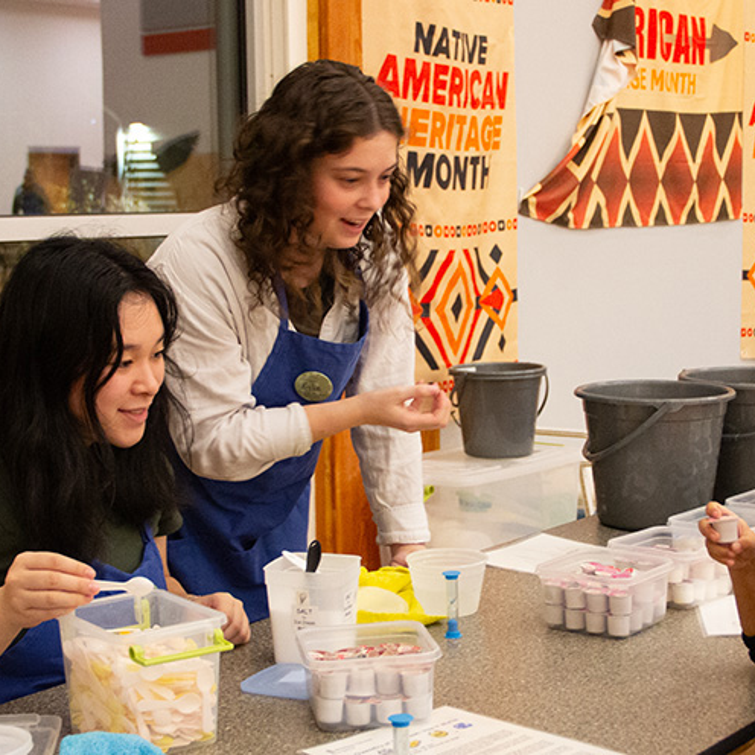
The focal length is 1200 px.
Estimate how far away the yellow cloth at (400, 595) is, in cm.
188.7
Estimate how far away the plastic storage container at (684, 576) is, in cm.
198.5
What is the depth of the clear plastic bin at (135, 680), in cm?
135.9
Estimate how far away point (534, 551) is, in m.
2.279
